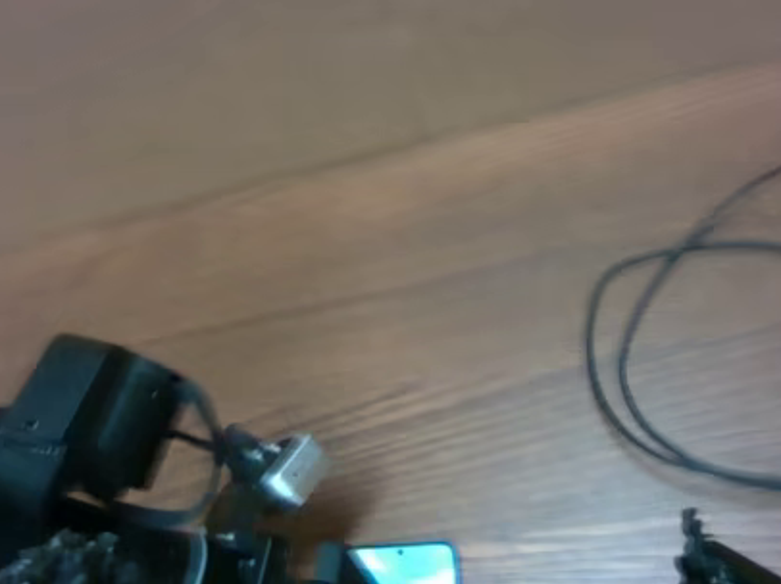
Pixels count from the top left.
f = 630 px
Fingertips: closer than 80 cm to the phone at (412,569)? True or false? true
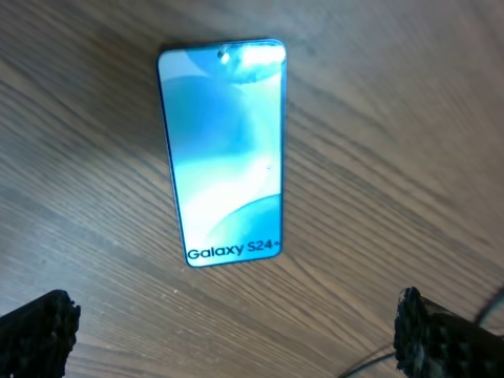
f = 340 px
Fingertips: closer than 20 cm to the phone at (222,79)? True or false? true
